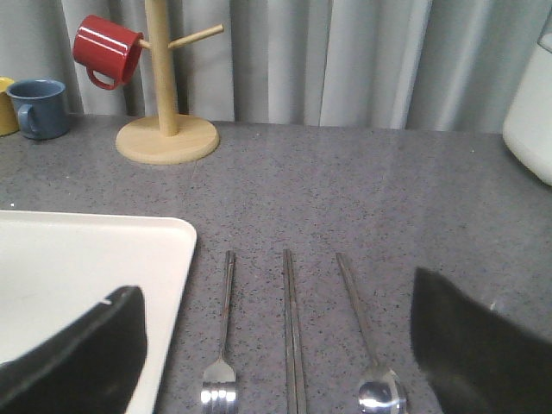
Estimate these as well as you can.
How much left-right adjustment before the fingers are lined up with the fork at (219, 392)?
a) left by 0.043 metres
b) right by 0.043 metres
a)
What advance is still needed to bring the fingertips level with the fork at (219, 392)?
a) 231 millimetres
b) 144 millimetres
b)
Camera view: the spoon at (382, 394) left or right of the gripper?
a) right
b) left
a)
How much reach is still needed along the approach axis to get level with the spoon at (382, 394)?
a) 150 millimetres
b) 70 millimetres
a)
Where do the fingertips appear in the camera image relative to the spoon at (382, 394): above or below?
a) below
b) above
b)
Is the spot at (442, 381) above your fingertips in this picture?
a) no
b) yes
a)
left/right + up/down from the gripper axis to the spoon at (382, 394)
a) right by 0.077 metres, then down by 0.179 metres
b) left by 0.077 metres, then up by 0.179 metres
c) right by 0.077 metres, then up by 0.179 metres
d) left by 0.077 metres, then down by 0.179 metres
a)
